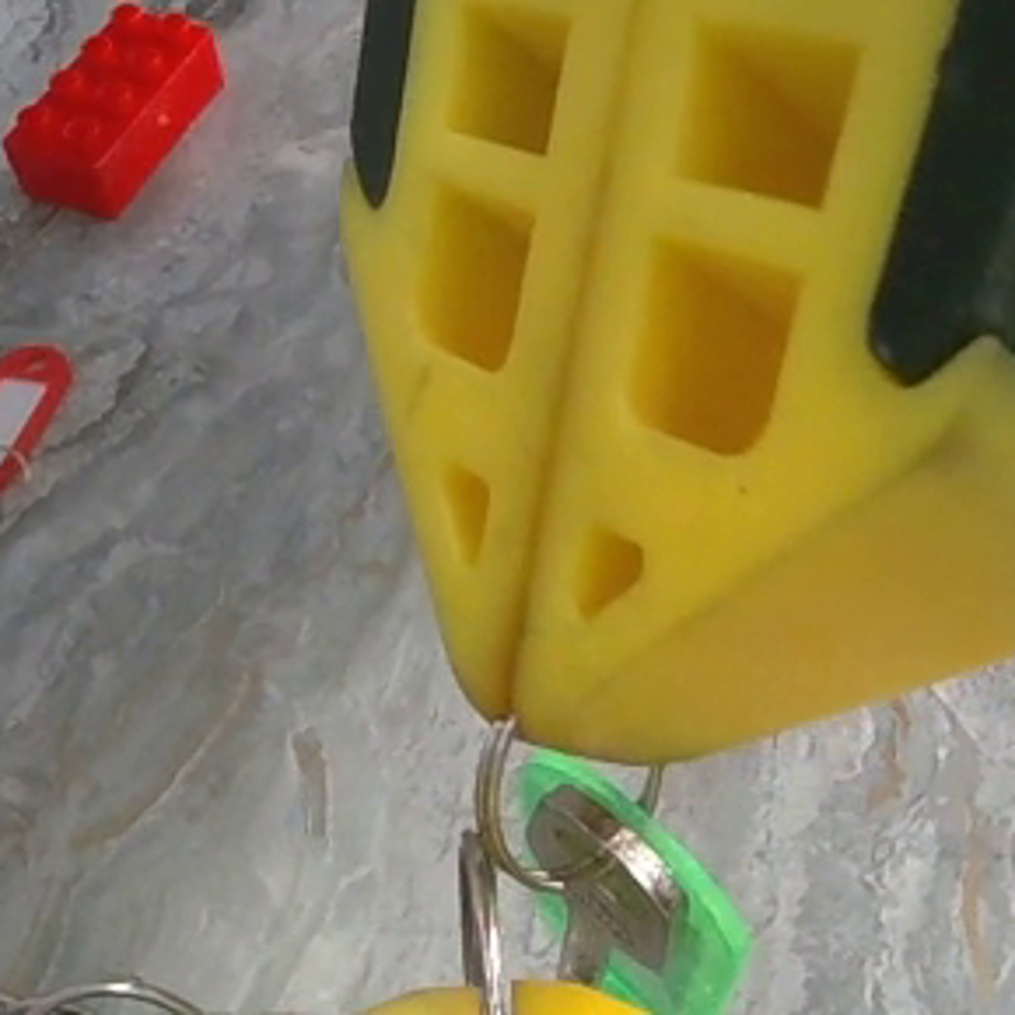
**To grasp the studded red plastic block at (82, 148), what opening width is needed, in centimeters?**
3.5 cm

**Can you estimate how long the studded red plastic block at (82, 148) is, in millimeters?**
66 mm

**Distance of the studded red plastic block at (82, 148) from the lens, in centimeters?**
36.6 cm

